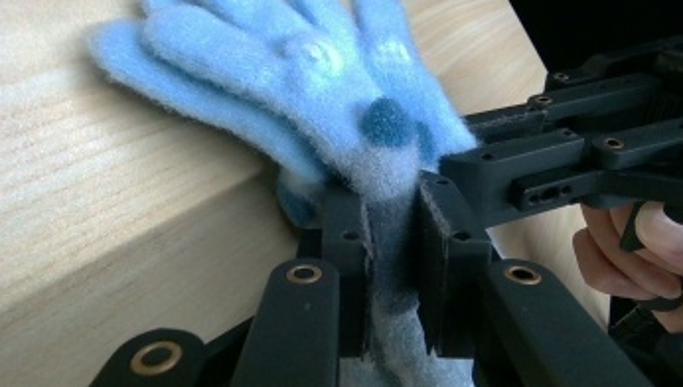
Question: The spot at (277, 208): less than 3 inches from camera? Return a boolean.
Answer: false

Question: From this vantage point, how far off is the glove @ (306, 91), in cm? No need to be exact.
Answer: Depth: 8 centimeters.

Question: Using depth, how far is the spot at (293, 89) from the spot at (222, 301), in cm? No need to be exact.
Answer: Estimated: 5 centimeters.

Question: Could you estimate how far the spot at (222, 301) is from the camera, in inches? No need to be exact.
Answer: The camera is 4 inches from the spot at (222, 301).

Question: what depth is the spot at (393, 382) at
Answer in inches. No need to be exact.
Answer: 3 inches from the camera.

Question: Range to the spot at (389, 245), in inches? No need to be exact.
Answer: Close to 3 inches.

